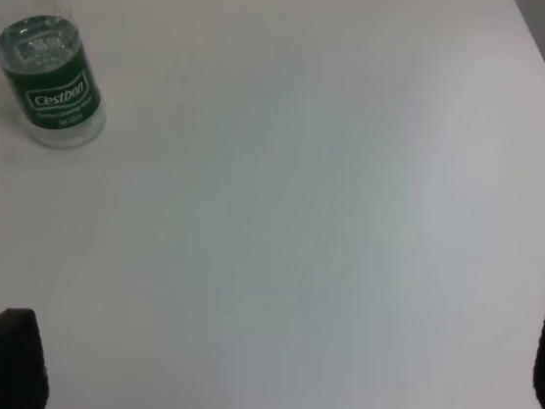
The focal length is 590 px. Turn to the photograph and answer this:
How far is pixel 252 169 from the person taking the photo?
0.421 metres

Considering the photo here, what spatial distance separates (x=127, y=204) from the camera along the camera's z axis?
399 millimetres

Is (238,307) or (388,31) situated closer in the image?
(238,307)

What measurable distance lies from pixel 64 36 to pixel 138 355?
190 mm

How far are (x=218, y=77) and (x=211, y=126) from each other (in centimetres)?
5.4

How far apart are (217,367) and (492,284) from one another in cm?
17.4

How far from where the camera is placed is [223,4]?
538mm

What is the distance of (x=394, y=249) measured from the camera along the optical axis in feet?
1.241

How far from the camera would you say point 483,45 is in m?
0.514

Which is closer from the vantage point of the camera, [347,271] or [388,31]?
[347,271]

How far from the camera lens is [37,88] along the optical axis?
364 millimetres

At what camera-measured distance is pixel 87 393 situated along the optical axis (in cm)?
31.8

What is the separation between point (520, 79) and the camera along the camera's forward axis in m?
0.485

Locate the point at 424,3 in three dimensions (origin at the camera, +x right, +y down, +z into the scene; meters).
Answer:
(0.140, -0.185, 0.549)

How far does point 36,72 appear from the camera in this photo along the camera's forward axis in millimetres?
354

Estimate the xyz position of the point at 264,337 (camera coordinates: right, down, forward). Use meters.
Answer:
(-0.005, 0.077, 0.339)

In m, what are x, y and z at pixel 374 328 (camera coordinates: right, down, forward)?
(0.060, 0.072, 0.343)

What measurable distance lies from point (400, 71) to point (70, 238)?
0.291m

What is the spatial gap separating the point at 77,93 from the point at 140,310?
0.145 meters

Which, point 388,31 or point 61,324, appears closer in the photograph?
point 61,324

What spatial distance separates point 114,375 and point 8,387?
0.233m
